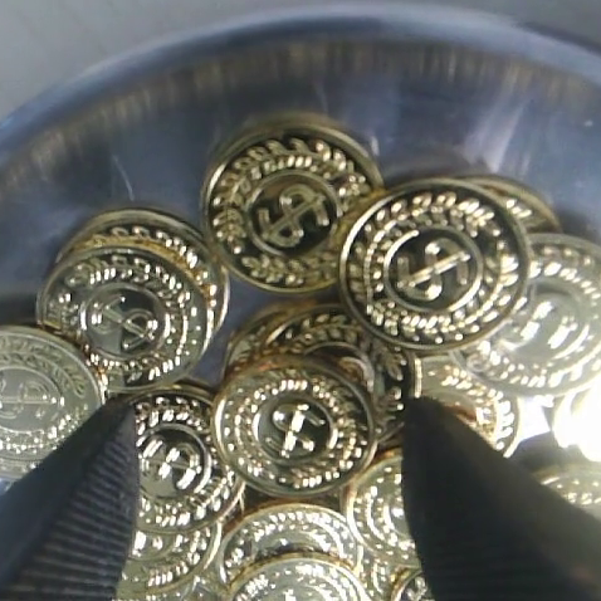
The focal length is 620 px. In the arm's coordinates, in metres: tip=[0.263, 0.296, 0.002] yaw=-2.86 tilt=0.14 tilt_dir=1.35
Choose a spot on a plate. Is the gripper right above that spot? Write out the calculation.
Plate: at (3, 211)
Spot straight below the gripper: (273, 420)
Gap right in the picture ≈ -0.053 m
Gap up in the picture ≈ 0.040 m
Picture right, in the arm's axes = (cos(yaw), sin(yaw)) = (cos(-2.86), sin(-2.86)) = (-0.961, -0.278)
Picture up, in the arm's axes = (-sin(yaw), cos(yaw)) = (0.278, -0.961)
Move = gap right × picture right + gap up × picture up = -0.053 × (-0.961, -0.278) + 0.040 × (0.278, -0.961) = (0.062, -0.024) m
New position = tip + move = (0.263, 0.296) + (0.062, -0.024) = (0.325, 0.272) m
Length of the move = √(0.062² + (-0.024)²) = 0.066 m
Lined up (within 0.02 m)? 0.066 ≥ 0.02, so no
